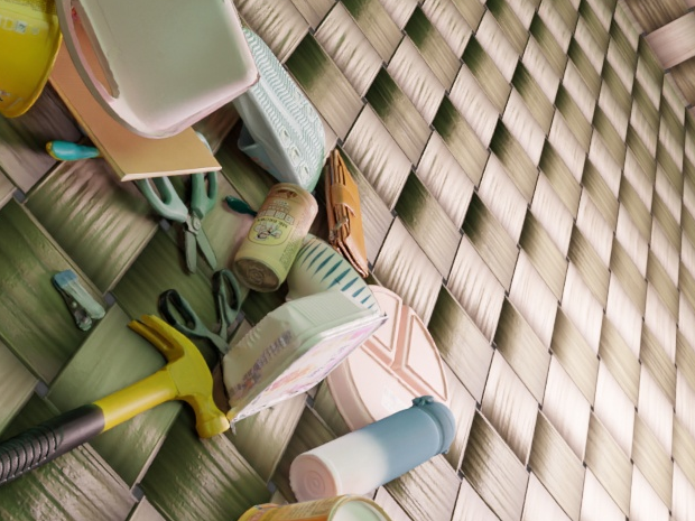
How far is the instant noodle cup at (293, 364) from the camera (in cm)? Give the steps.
Edge pixels: (227, 418), (362, 305)
True size across the line of sight ≈ 17.5 cm
Size in pixels = √((362 - 227)² + (418 - 305)²) = 176 px
Focal length ≈ 1030 px
Distance = focal length · true size / size in pixels = 1030 · 17.5 / 176 = 102.4 cm
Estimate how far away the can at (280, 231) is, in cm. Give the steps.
Edge pixels: (301, 188), (249, 289)
True size across the line of sight ≈ 12.3 cm
Size in pixels = √((301 - 249)² + (289 - 188)²) = 114 px
Distance = focal length · true size / size in pixels = 1030 · 12.3 / 114 = 111.1 cm
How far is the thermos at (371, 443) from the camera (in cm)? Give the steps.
Edge pixels: (294, 494), (453, 416)
True size across the line of sight ≈ 18.8 cm
Size in pixels = √((453 - 294)² + (494 - 416)²) = 177 px
Distance = focal length · true size / size in pixels = 1030 · 18.8 / 177 = 109.4 cm
